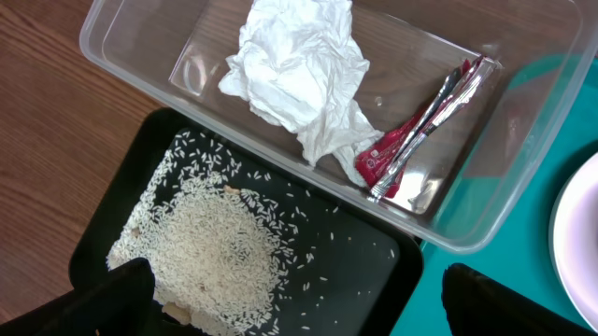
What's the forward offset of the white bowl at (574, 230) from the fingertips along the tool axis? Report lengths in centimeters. 12.8 centimeters.
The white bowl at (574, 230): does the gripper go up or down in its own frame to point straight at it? Down.
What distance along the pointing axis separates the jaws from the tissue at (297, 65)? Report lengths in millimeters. 211 millimeters.
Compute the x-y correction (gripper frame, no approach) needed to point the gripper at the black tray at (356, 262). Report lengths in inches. 2.1 inches to the right, 5.1 inches down.
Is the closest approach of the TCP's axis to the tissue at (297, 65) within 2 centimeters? No.
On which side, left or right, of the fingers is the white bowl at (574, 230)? Right.
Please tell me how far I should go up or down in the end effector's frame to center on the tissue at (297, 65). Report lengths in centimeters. 3.6 centimeters up.
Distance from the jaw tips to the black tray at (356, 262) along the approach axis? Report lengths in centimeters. 14.3 centimeters.
